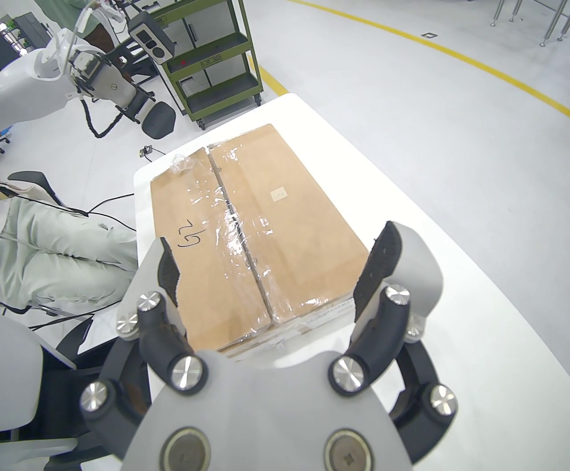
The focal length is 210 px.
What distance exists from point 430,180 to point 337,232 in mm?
1143

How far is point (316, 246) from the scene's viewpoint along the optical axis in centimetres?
24.0

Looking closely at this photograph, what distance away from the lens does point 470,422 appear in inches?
9.41

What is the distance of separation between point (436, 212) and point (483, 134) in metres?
0.626

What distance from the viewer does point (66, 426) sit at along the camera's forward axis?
468 mm

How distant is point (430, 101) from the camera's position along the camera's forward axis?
1330 mm

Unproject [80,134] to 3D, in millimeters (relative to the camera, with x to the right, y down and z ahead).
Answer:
(-2130, -983, 2158)

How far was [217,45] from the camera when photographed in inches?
56.94

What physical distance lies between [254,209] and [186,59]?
172.9 centimetres

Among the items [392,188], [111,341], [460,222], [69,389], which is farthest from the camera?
[460,222]

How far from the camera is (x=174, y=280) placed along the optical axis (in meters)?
0.101

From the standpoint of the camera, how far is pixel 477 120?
1177mm

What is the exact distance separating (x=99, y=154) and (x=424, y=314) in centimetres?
256.7

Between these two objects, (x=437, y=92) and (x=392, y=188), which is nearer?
(x=392, y=188)

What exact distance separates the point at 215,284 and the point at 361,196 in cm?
34.7

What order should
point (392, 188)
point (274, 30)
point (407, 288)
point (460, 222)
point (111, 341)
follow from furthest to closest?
1. point (274, 30)
2. point (460, 222)
3. point (111, 341)
4. point (392, 188)
5. point (407, 288)

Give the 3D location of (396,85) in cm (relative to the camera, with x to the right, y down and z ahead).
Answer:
(86.7, -101.5, 147.4)

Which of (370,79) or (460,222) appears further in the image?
(370,79)

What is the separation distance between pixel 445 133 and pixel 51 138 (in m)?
3.799

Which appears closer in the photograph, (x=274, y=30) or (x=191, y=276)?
(x=191, y=276)

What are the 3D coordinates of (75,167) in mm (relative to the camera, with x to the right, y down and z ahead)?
(-1854, -527, 1839)

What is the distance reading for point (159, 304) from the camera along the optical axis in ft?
0.252

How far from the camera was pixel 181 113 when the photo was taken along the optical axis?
6.308 ft
